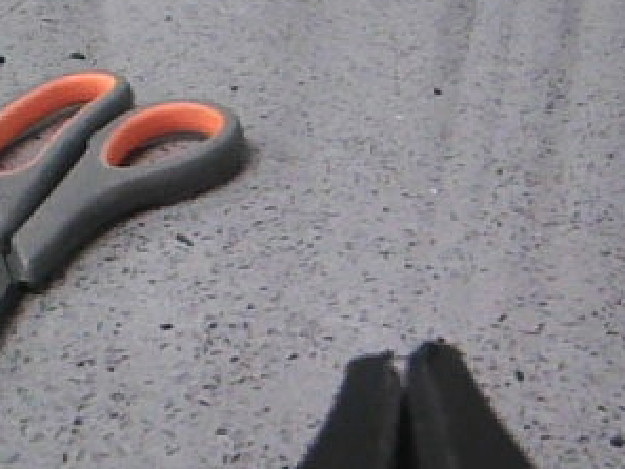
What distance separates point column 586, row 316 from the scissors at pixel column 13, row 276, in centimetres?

Approximately 14cm.

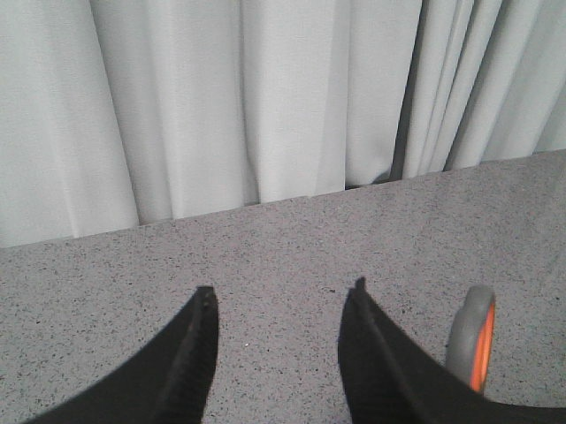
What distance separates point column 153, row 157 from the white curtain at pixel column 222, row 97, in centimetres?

Approximately 11cm.

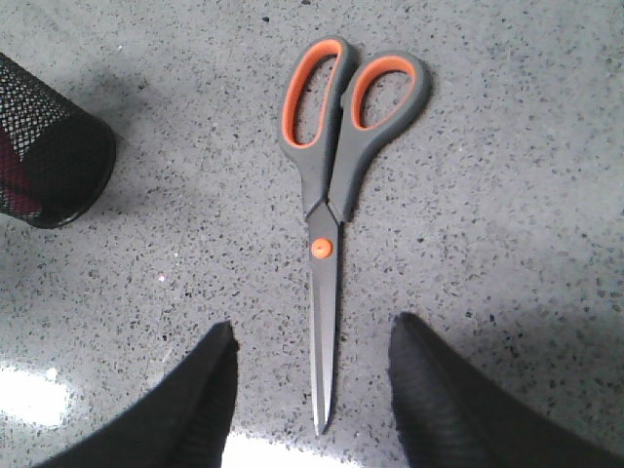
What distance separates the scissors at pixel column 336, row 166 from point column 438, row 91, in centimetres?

Approximately 7cm.

